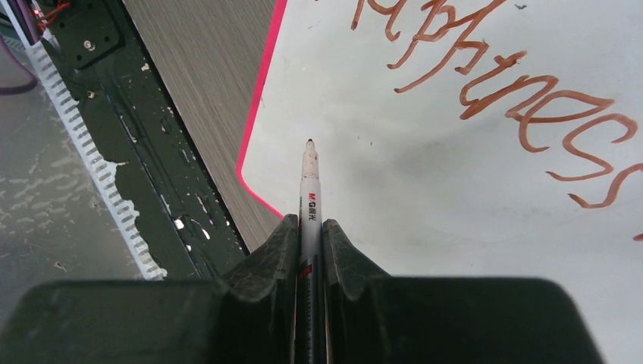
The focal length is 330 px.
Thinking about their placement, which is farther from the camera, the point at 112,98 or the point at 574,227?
the point at 112,98

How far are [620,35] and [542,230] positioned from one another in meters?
0.099

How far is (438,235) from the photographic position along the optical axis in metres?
0.224

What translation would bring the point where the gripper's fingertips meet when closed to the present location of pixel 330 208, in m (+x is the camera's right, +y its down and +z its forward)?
(0.015, 0.001, 0.133)

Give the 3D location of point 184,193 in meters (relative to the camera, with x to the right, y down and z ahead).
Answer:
(-0.149, 0.009, 0.369)

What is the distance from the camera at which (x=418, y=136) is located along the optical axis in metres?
0.182

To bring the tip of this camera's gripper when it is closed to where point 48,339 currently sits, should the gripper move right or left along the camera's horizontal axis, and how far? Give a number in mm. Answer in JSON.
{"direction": "left", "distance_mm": 22}

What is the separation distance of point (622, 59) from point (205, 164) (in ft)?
1.119

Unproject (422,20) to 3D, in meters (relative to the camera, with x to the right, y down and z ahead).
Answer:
(0.046, -0.073, 0.143)

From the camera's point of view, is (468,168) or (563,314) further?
(468,168)

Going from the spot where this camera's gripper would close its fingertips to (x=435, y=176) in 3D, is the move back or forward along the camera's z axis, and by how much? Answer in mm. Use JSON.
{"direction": "forward", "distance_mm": 43}

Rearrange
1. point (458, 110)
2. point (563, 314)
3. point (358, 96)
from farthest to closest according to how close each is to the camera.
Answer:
point (358, 96) > point (458, 110) > point (563, 314)

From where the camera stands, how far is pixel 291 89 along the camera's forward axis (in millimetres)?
218

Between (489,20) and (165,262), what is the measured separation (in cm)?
38.1

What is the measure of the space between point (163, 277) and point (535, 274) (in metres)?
0.365

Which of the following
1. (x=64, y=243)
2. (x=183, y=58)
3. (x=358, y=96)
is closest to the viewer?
(x=358, y=96)

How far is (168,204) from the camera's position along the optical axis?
37.2 centimetres

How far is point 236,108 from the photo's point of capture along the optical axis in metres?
0.352

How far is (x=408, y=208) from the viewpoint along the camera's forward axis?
22.5 centimetres

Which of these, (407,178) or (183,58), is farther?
(183,58)

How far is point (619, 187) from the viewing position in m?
0.137

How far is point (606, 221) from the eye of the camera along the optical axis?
0.149 m

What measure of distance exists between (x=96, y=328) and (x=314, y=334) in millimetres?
77

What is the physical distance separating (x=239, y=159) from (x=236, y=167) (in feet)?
0.121

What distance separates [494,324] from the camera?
0.031 m

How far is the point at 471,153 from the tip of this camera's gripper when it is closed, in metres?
0.092

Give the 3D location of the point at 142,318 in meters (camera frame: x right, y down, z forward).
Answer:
(-0.017, 0.013, 0.032)
